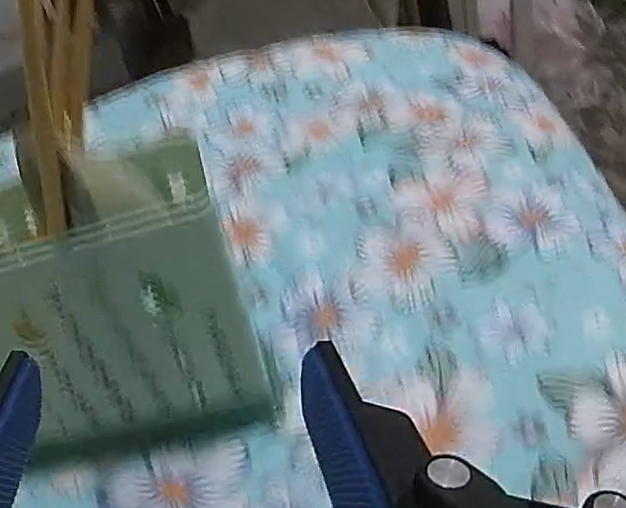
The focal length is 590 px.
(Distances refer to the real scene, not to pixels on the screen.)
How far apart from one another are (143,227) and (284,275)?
0.546 ft

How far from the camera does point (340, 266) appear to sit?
36.0 centimetres

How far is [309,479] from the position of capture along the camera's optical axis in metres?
0.266

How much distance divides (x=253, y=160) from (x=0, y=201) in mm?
236

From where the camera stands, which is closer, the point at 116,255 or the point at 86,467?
the point at 116,255

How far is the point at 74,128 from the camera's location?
23.8 cm

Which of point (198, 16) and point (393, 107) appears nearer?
point (393, 107)

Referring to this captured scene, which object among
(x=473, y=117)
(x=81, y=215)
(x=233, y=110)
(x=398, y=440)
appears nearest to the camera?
(x=398, y=440)

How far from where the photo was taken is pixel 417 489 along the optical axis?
81 millimetres

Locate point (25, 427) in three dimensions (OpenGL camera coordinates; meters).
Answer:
(-0.052, -0.033, -0.097)

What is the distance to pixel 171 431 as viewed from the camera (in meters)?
0.287

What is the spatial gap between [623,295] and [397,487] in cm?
28.3

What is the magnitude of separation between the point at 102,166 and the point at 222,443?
0.524ft

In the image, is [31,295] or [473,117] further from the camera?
[473,117]

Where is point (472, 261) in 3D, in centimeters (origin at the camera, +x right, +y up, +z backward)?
(9.6, -0.5, -34.4)

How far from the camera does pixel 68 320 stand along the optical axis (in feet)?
0.743

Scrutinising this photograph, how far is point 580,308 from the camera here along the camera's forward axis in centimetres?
30.7

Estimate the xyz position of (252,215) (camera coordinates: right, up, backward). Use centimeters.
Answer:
(-4.2, 2.7, -41.1)

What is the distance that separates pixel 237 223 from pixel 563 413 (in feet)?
0.816

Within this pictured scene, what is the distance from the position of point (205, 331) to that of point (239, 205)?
0.613ft

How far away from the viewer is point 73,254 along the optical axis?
205mm

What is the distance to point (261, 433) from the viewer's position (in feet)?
0.949

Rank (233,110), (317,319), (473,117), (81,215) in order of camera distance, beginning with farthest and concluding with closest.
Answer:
(233,110) > (473,117) > (317,319) > (81,215)
